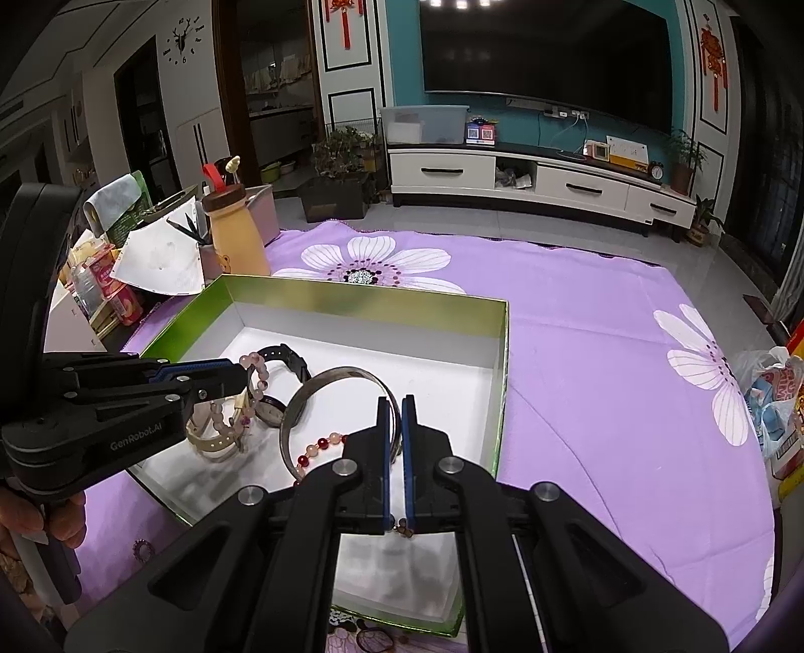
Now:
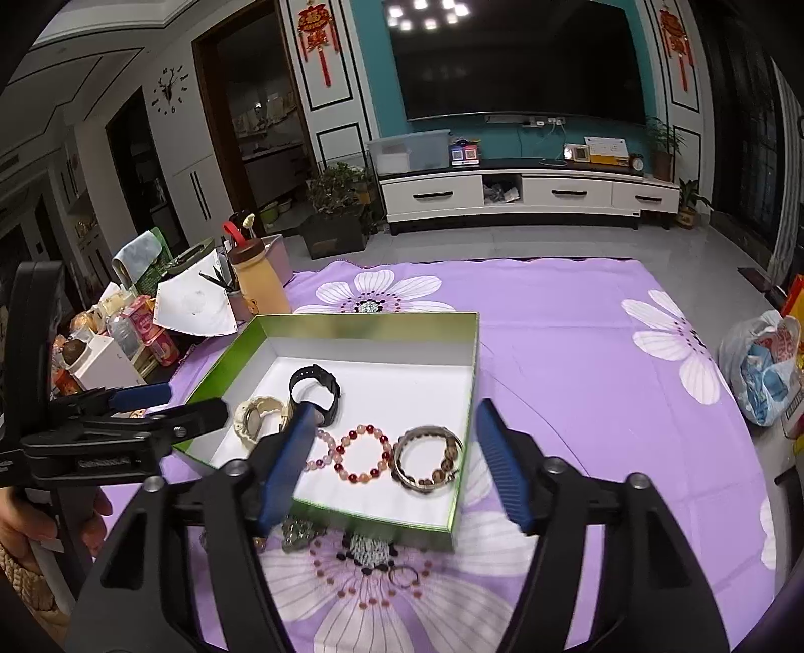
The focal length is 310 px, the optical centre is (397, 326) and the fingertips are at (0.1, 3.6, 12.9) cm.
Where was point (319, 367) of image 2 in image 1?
[288, 349]
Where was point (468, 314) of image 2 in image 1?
[491, 301]
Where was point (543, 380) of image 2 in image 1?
[569, 395]
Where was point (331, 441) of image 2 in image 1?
[292, 449]
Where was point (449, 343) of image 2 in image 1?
[461, 335]
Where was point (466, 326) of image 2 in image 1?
[487, 316]
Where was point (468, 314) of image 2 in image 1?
[492, 301]
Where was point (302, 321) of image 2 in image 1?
[278, 286]
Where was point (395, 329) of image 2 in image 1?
[391, 308]
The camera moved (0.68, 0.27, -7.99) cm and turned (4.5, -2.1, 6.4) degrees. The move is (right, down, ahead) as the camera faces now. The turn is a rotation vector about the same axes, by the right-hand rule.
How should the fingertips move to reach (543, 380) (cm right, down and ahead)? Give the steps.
Same point in image 1: (569, 395)
Lens distortion: too large to triangulate
Depth by eye ≈ 29.8 cm
Right of the camera ≈ 15.5 cm
Down from the camera ≈ 5.7 cm
From the fingertips = (right, down, depth) - fingertips = (15.5, 5.7, 29.8) - (0.1, 3.6, 12.9) = (15.4, 2.1, 16.9) cm
If I closed now, would that point be between the fingertips? no
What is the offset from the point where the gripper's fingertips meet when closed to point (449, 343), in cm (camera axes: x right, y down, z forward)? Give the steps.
Same point in image 1: (461, 335)
Lens distortion: small
Corrected for the turn = (461, 335) rotated by (-4.5, 2.1, -6.4) degrees = (475, 352)
Disparity in x = 475 - 449 = 26 px
Pixels from centre = 475 - 397 = 78 px
Depth = (focal length × move right - pixels from centre × move ahead) / disparity = (310 × 0.68 - 78 × (-7.99)) / 26 = (210.8 - (-623.22)) / 26 = 834.02 / 26 = 32.1 cm
Right of the camera = (x - centre x) × depth / focal length = (449 - 397) × 32.1 / 310 = 5.4 cm
Down from the camera = (y - centre y) × depth / focal length = (343 - 326) × 32.1 / 310 = 1.8 cm
From the fingertips = (right, down, depth) - fingertips = (5.4, 1.8, 32.1) - (0.1, 3.6, 12.9) = (5.3, -1.8, 19.2) cm
If I closed now, would that point be between the fingertips? no
